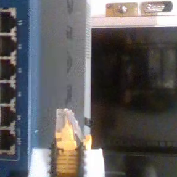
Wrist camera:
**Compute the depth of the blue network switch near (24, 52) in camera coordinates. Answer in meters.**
0.223 meters.

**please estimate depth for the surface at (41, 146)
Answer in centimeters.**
25.3 centimeters.

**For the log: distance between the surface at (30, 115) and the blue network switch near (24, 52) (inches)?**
1.5 inches.

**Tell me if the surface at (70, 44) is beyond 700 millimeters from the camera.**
Nope.

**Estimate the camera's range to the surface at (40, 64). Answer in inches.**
9.6 inches.

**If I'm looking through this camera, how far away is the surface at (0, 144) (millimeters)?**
228 millimeters.

